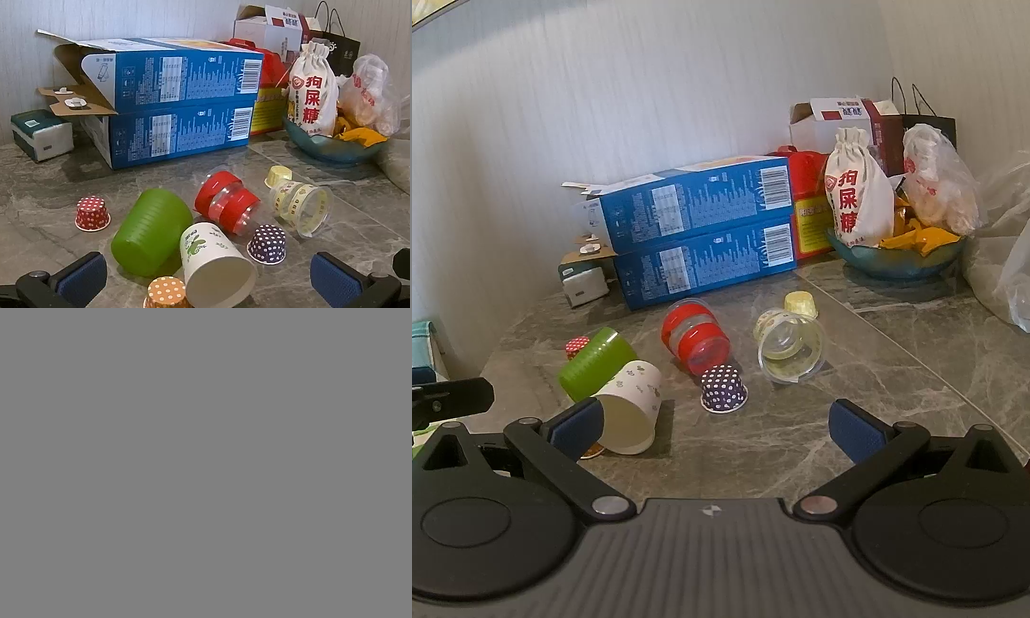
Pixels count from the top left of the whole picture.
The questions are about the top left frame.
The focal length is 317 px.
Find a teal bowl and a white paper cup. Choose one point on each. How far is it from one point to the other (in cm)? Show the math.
Teal bowl: pixel (331, 148), depth ≈ 58.9 cm
White paper cup: pixel (214, 265), depth ≈ 28.2 cm
Difference across the image ≈ 27.6 cm
Depth difference = 58.9 - 28.2 = 30.7 cm
Straight-line distance = √(difference across the image² + depth difference²) = √(27.6² + 30.7²) = 41.3 cm
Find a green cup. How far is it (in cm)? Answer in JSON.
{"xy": [151, 231], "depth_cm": 32.6}
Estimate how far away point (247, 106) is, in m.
0.646
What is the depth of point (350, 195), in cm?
53.5
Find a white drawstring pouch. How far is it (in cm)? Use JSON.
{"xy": [314, 93], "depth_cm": 58.5}
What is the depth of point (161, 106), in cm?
52.7
